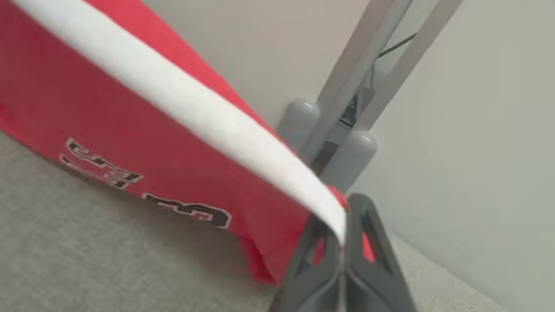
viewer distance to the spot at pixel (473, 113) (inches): 15
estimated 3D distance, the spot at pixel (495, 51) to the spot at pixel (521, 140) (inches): 4
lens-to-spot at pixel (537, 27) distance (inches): 13
